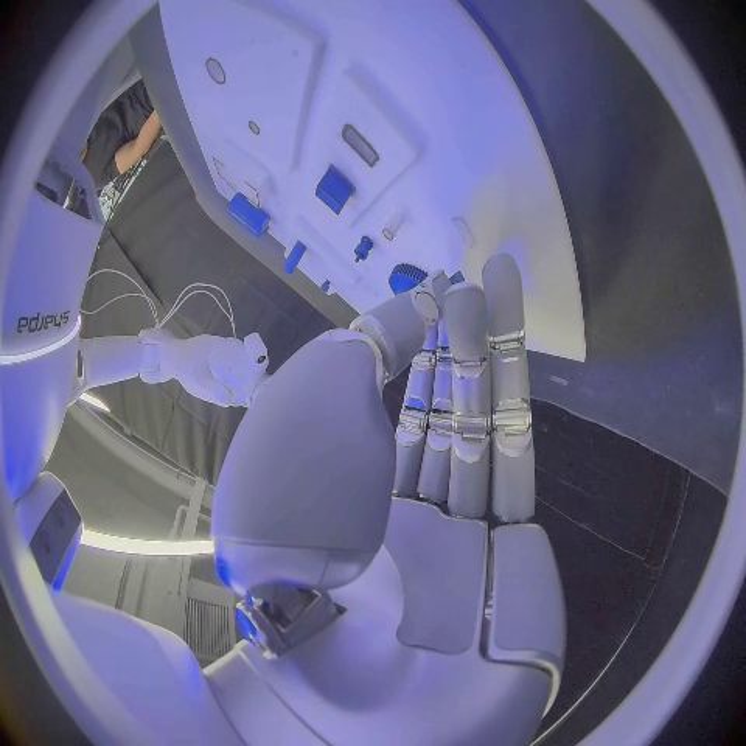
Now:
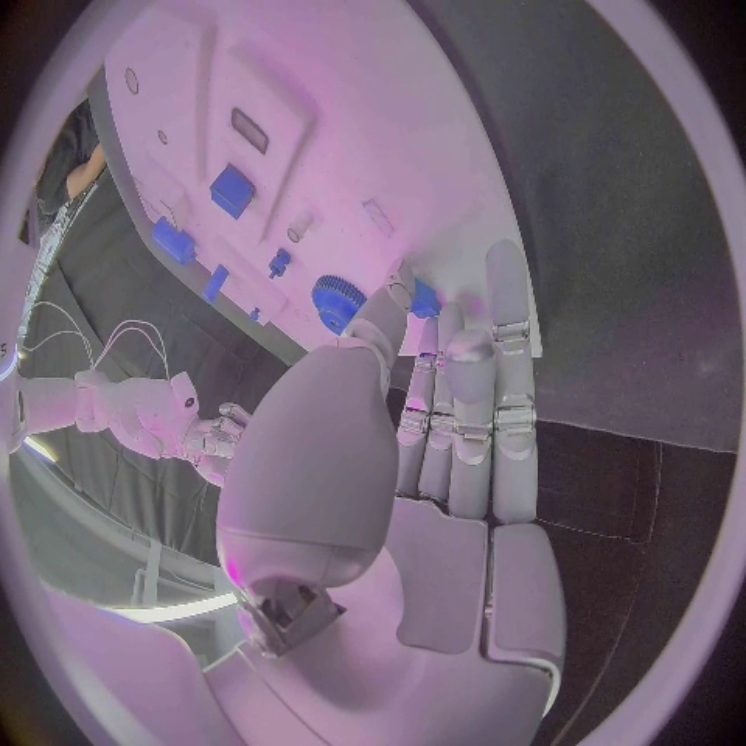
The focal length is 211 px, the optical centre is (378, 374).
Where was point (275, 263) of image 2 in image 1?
[360, 248]
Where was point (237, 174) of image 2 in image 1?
[340, 176]
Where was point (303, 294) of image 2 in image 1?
[379, 276]
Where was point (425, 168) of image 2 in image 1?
[507, 206]
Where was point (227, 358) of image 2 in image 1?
[282, 320]
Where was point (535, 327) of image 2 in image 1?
[580, 334]
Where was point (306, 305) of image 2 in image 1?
[380, 284]
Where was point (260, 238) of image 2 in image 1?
[348, 227]
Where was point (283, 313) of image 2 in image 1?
[352, 287]
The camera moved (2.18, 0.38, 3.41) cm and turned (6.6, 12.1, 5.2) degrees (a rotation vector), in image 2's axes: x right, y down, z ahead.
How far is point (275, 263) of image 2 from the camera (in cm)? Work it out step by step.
In image 1: (360, 248)
Lens distortion: too large to triangulate
Depth ≈ 15.2 cm
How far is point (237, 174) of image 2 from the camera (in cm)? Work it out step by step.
In image 1: (340, 176)
Lens distortion: too large to triangulate
Depth ≈ 8.7 cm
